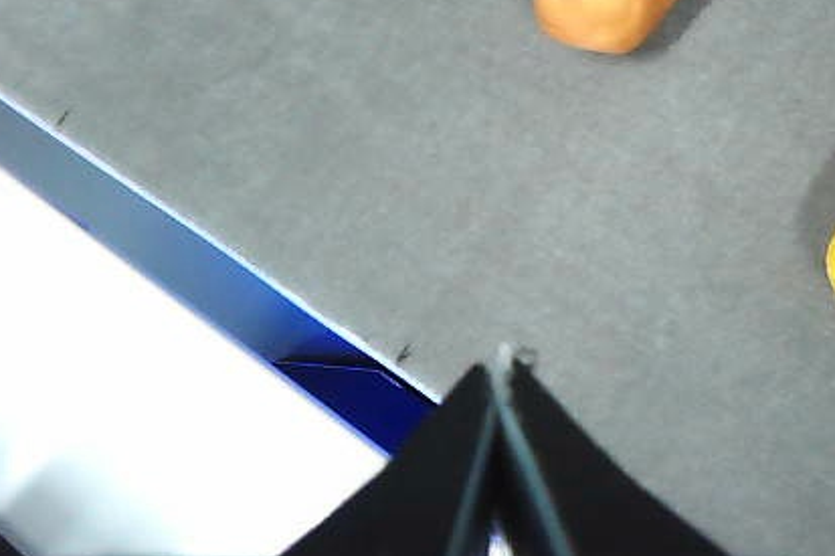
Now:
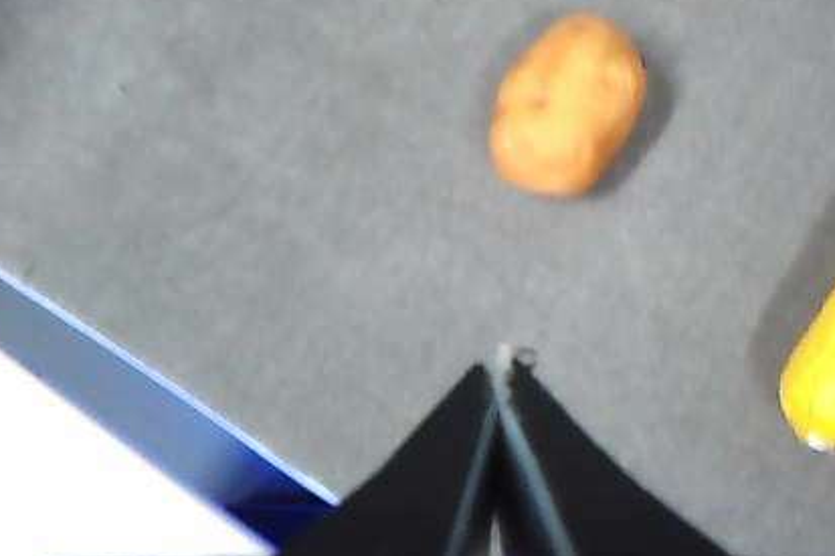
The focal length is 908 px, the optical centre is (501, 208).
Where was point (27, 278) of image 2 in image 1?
[61, 125]
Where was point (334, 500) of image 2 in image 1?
[367, 351]
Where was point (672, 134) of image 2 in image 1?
out of view
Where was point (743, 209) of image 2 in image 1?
[799, 72]
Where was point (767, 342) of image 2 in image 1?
[816, 210]
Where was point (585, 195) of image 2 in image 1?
[632, 53]
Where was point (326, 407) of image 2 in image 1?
[360, 261]
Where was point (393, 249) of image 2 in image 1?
[430, 106]
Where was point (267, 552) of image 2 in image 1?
[301, 399]
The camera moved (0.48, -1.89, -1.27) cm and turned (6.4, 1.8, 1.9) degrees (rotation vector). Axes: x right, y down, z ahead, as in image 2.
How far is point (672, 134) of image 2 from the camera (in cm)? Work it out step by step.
Match in image 1: out of view, so can't triangulate
Depth ~ 45.1 cm
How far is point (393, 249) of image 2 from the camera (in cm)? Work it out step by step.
Match in image 1: (430, 106)
Lens distortion: small
Corrected for the turn = (430, 106) rotated by (-6.4, -1.8, -1.9) degrees = (400, 211)
Disparity in y = 211 - 249 = -38 px
Pixels from centre = 211 - 208 = 3 px
Depth = (focal length * move down - pixels from centre * move ahead) / disparity = (908 * (-1.89) - 3 * (-1.27)) / (-38) = (-1716.12 - (-3.81)) / (-38) = -1712.31 / (-38) = 45.1 cm
